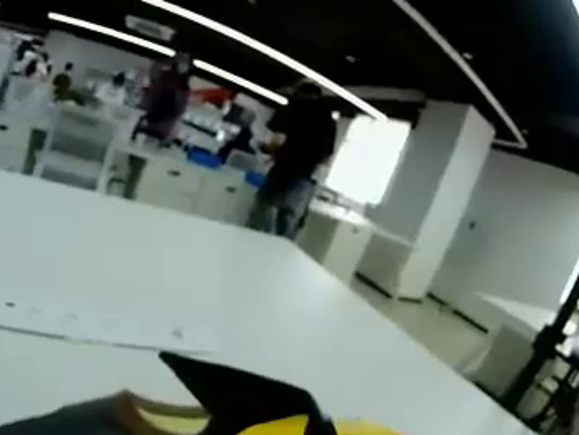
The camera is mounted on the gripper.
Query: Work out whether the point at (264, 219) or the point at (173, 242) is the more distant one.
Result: the point at (264, 219)
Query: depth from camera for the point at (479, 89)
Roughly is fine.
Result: 3561 mm
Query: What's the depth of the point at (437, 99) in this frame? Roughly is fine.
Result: 4487 mm
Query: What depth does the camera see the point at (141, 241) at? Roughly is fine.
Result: 609 mm
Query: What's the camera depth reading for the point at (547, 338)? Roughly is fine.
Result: 565 mm
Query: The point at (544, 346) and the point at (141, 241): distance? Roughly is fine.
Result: 829 mm
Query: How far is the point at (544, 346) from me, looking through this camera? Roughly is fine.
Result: 566 mm
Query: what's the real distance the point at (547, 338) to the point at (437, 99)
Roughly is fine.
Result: 4609 mm
